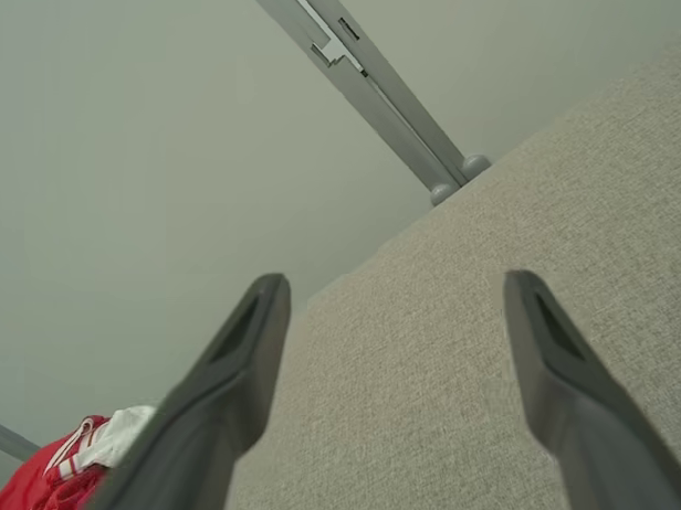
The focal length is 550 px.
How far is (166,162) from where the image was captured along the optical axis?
2.486ft

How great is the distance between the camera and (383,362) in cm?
32.4

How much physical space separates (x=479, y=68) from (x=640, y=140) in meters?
0.417

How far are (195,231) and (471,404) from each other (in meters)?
0.626

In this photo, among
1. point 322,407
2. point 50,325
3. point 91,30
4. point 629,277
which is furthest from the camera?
point 50,325

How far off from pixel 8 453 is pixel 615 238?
43.31 inches

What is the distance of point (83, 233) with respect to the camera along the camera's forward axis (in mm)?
810

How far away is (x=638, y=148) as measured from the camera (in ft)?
0.994

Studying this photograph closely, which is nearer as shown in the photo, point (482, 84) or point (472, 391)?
point (472, 391)

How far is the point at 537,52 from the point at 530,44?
0.57 inches

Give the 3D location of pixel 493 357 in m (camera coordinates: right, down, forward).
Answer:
(0.076, 0.050, 0.262)

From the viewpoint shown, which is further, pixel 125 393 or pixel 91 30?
pixel 125 393

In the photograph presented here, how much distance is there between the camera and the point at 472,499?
214 mm

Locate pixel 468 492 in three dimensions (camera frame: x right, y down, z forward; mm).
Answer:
(53, 99, 217)

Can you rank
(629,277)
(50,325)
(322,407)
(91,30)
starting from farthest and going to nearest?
(50,325), (91,30), (322,407), (629,277)

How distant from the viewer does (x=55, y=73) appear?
0.707 metres

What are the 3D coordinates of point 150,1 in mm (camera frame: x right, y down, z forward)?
(-219, -295, 667)

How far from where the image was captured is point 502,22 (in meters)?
0.662

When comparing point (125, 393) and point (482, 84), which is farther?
point (125, 393)

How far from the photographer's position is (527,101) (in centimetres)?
70.3

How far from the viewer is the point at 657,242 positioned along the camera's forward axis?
242 millimetres

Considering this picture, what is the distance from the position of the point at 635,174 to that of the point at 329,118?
0.489 metres

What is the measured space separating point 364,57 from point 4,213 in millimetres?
544
